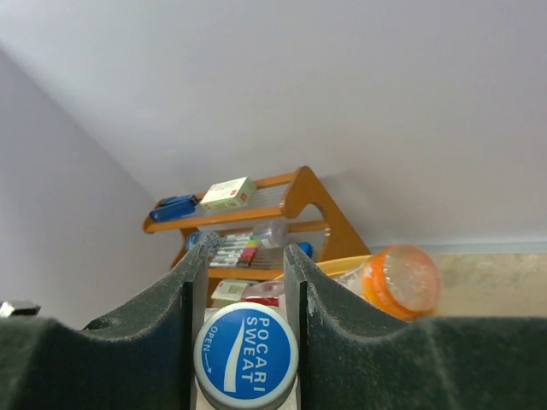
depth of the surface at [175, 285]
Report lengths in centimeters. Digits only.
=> 9.5
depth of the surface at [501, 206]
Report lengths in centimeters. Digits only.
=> 63.2
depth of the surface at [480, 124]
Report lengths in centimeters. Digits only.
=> 53.9
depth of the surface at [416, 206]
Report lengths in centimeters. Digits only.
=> 70.6
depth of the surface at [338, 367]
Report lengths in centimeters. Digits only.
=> 6.1
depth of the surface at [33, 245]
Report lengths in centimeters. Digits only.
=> 90.0
